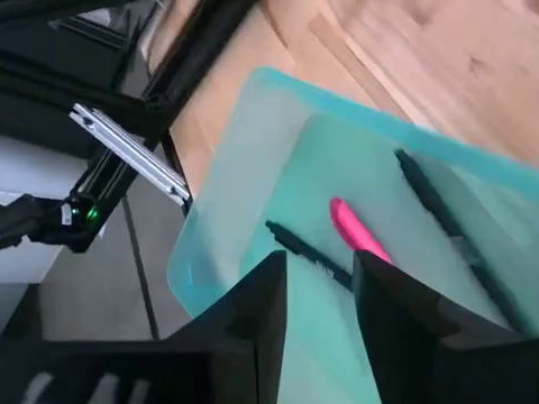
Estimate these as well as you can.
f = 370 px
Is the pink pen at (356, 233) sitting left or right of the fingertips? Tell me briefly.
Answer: Right!
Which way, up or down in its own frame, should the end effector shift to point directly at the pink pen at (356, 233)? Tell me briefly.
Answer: It's down in the gripper's frame.
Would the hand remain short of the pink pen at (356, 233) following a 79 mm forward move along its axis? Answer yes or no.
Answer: Yes
